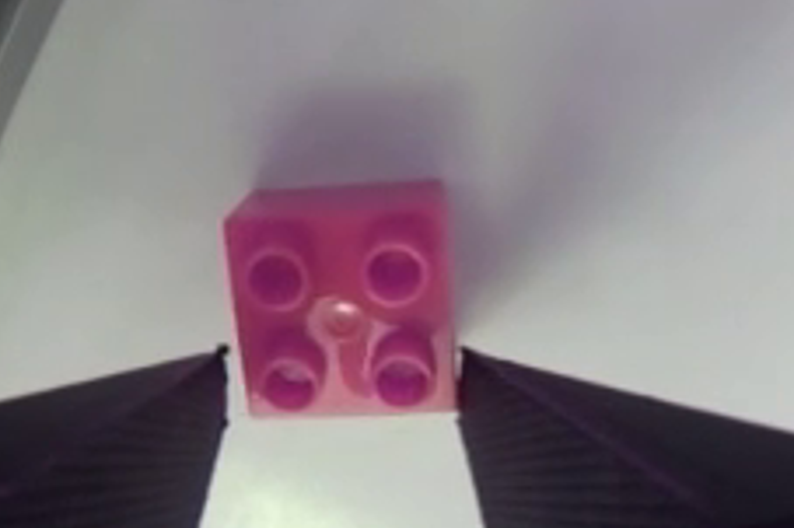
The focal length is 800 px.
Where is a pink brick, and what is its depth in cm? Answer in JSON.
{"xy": [341, 267], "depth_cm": 13.0}
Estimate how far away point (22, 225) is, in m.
0.135
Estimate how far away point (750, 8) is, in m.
0.118
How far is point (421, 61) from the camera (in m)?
0.124
